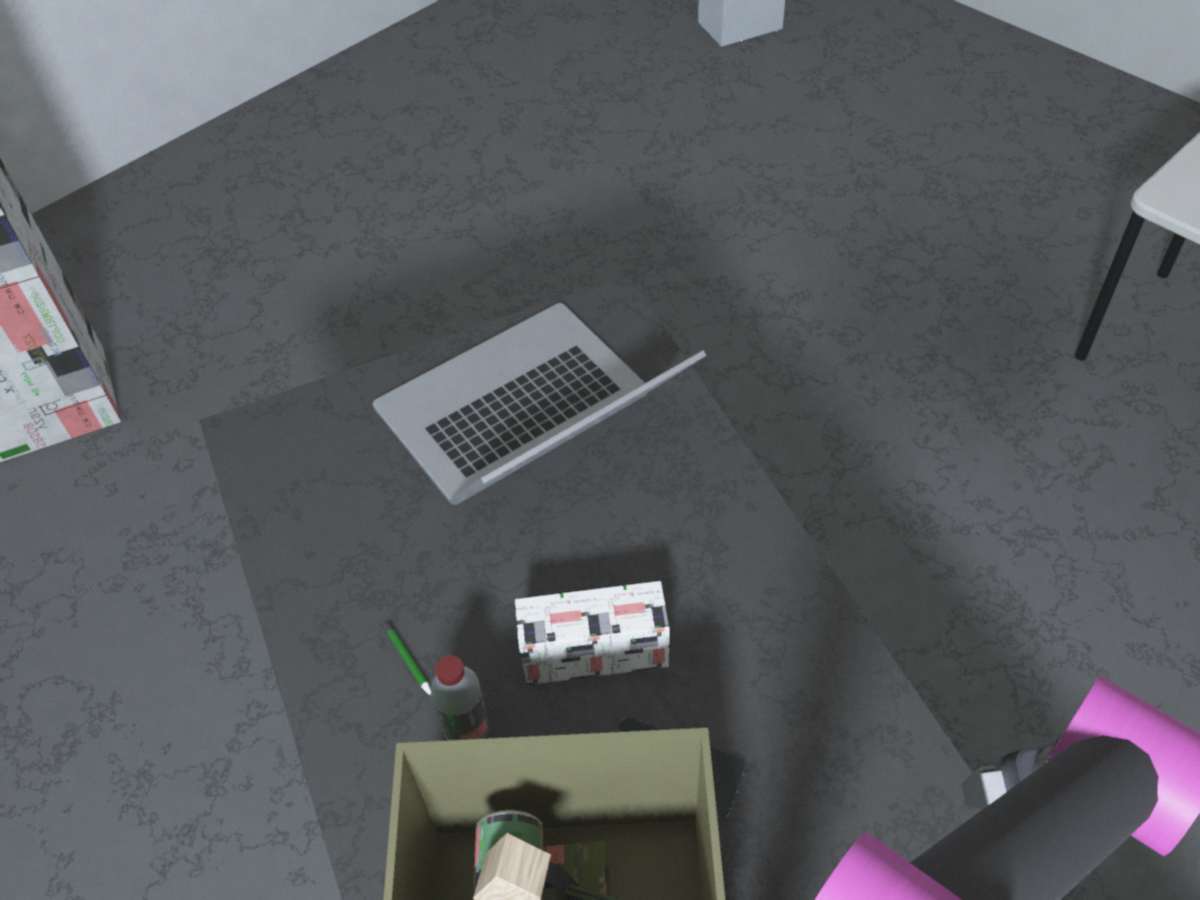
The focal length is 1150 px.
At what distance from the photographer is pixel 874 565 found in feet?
7.716

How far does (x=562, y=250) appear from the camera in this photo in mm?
2992

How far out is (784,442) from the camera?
2.563 m

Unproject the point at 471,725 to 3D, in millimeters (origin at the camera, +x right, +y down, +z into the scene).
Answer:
(-145, 310, 1296)

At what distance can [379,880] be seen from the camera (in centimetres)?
124.6

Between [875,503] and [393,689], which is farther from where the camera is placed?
[875,503]

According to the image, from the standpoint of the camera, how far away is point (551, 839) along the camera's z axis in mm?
1263

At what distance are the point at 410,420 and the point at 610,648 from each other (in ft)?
1.621

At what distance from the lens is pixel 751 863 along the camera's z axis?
1.241 metres

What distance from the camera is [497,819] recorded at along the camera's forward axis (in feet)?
3.683

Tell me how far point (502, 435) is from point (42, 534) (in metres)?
1.392

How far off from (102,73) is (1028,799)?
10.380 feet

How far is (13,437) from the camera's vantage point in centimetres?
258.0

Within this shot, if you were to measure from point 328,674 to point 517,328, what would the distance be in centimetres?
60.8

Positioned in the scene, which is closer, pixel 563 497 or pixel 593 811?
pixel 593 811

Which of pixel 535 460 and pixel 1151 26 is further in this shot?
pixel 1151 26

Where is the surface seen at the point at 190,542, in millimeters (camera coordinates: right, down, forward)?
(-874, 197, 2457)

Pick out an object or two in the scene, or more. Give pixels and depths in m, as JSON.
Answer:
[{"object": "laptop", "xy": [511, 401], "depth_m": 1.654}, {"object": "pen", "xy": [407, 657], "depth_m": 1.404}]
